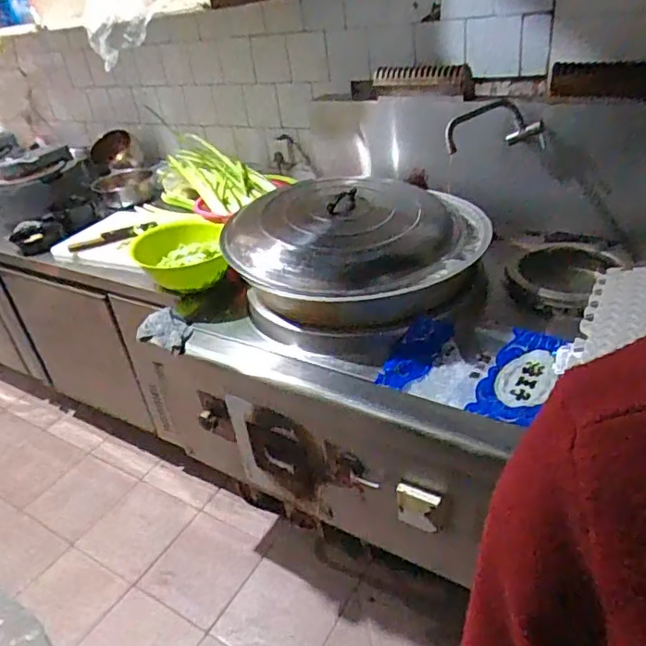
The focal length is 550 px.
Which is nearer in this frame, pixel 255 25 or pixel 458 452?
pixel 458 452

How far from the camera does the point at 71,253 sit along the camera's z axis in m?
1.85

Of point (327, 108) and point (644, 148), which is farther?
point (327, 108)

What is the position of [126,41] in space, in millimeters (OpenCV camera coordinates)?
(-594, -851, 1665)

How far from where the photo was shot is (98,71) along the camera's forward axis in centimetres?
254.1

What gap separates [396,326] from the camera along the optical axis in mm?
1259

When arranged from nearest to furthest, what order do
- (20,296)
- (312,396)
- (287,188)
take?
(312,396) < (287,188) < (20,296)

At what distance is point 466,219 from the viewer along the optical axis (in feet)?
4.81

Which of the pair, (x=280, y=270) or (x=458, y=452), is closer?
(x=458, y=452)

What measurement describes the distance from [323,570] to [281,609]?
0.560 ft

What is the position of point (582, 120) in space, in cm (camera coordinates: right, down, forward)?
(66.4, -51.7, 140.9)

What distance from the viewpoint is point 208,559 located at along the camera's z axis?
1783mm

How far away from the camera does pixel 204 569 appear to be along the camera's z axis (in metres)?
1.76

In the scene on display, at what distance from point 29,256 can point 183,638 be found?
4.402ft

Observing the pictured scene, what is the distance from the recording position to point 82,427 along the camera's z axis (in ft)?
8.12

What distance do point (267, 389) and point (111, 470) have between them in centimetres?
127.1

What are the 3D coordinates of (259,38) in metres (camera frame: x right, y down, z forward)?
(-0.244, -1.097, 2.125)

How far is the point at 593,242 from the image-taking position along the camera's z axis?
1.54 meters

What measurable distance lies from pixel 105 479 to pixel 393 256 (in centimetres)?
148.9

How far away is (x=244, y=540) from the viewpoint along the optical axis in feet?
6.01

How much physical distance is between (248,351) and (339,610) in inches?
32.48

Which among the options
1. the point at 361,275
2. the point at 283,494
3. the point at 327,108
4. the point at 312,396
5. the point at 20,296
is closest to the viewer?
the point at 312,396

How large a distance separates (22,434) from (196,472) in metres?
0.85
